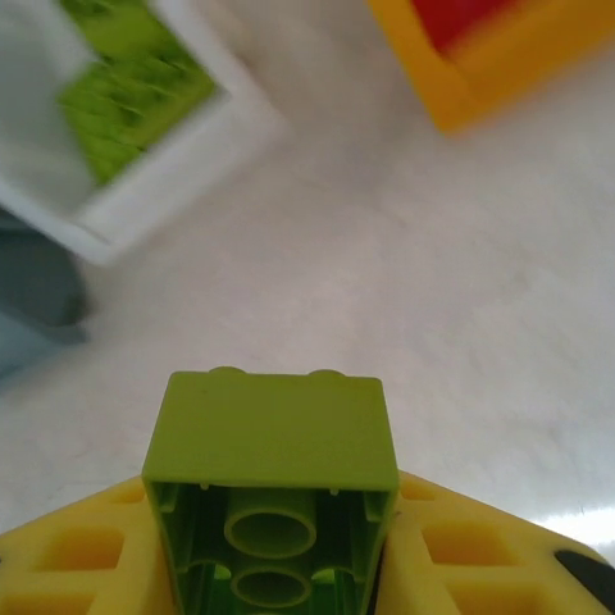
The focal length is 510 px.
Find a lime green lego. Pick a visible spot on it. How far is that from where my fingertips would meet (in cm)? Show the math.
Where the fingertips would meet: at (272, 499), depth ~ 9.3 cm
Lime green lego: at (272, 474), depth ~ 6.5 cm
Forward = object depth - fingertip depth = 6.5 - 9.3 = -2.8 cm
Right of the fingertips ~ 0.0 cm
Down from the fingertips ~ -1.4 cm
Total distance = sqrt(forward**2 + right**2 + down**2) = sqrt((-2.8)**2 + 0.0**2 + (-1.4)**2) = 3.1 cm
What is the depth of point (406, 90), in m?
0.22
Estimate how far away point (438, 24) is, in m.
0.18
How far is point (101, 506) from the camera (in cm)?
7.5
